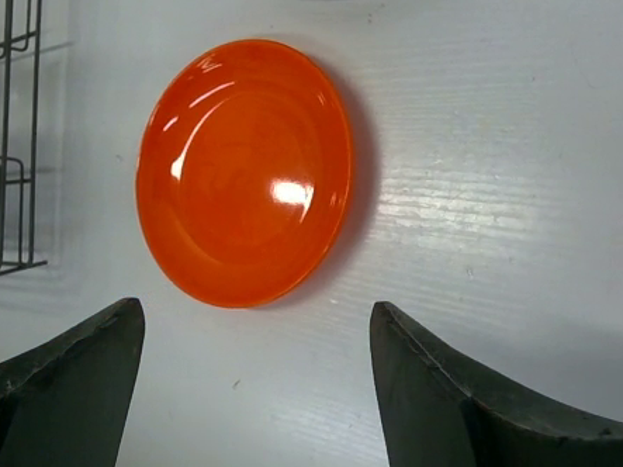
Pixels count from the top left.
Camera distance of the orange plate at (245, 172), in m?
0.318 m.
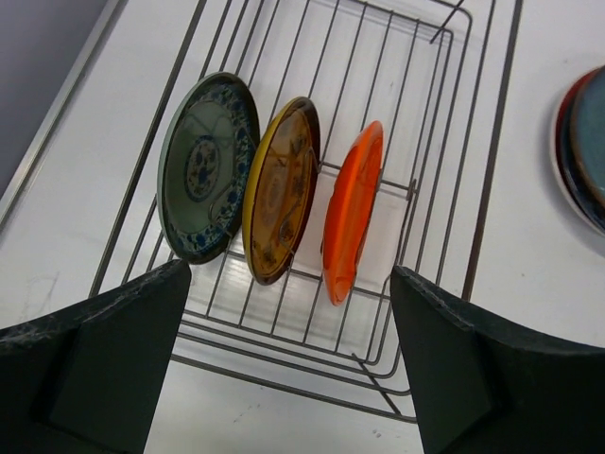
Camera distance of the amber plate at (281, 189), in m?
0.311 m.
